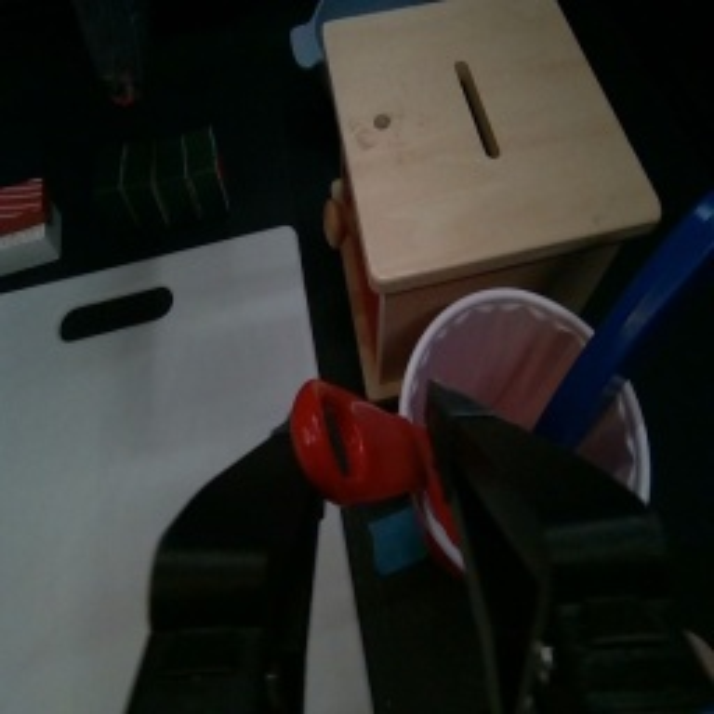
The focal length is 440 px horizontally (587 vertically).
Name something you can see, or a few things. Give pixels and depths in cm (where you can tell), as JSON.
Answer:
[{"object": "red knife", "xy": [338, 442]}, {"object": "red cup", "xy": [514, 391], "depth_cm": 23.3}, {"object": "cutting board", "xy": [140, 447], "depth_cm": 28.5}]

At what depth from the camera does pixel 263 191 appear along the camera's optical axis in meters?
0.38

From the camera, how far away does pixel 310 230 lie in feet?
1.18

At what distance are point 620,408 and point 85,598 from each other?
0.950 ft

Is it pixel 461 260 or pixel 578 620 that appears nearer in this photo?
pixel 578 620

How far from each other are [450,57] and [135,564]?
11.37 inches

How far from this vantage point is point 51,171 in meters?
0.39

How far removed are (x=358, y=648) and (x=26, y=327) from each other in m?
0.29

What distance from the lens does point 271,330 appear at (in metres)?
0.32

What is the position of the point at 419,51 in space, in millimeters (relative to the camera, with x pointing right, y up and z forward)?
(37, 134, 253)

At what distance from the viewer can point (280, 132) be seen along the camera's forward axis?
15.93 inches

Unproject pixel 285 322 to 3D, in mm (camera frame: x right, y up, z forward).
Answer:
(-52, 20, 323)

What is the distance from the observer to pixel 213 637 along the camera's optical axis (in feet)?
0.23

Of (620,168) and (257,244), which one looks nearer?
(620,168)

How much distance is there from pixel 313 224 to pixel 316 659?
0.791 feet

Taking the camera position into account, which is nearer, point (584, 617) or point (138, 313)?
point (584, 617)

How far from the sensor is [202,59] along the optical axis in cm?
44.6

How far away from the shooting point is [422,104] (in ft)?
0.78
